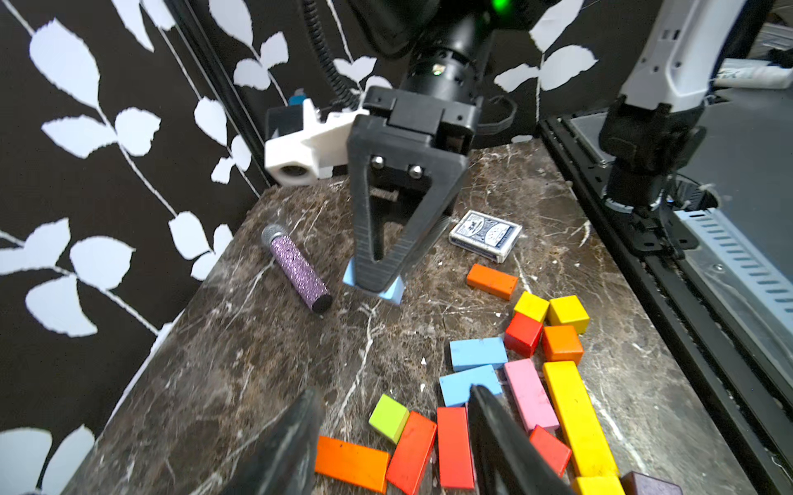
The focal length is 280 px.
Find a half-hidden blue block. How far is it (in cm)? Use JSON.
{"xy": [455, 384], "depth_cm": 30.0}
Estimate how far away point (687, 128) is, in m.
0.315
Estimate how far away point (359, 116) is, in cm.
14.9
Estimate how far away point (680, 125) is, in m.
0.313
